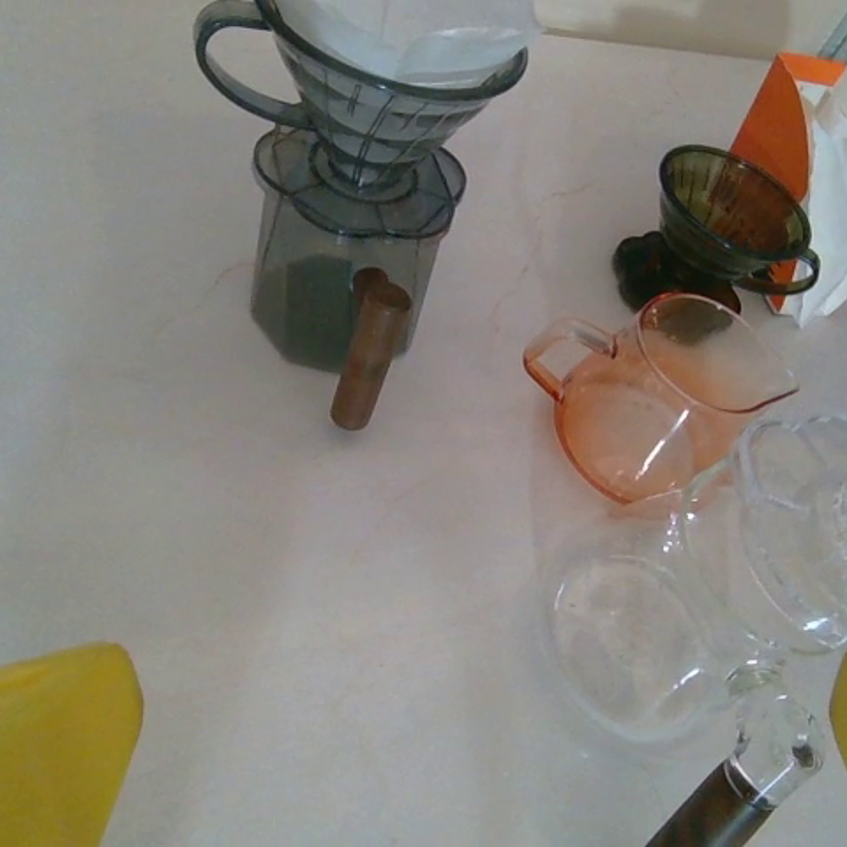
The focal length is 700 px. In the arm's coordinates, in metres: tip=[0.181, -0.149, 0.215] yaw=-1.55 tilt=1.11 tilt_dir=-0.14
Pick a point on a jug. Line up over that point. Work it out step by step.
Jug: pixel (653, 406)
Spot straight below the gripper: (318, 836)
Error right in the picture ≈ 0.127 m
Error up in the picture ≈ 0.174 m
Picture right, in the arm's axes = (cos(yaw), sin(yaw)) = (cos(-1.55), sin(-1.55)) = (0.021, -1.000)
Picture up, in the arm's axes = (-sin(yaw), cos(yaw)) = (1.000, 0.021)
Move = error right * picture right + error up * picture up = 0.127 * (0.021, -1.000) + 0.174 * (1.000, 0.021) = (0.177, -0.123) m
New position = tip + move = (0.181, -0.149) + (0.177, -0.123) = (0.358, -0.272) m
Distance to move = sqrt(0.177^2 + (-0.123)^2) = 0.216 m
Lined up before the move (within 0.02 m)? 0.216 >= 0.02, so no
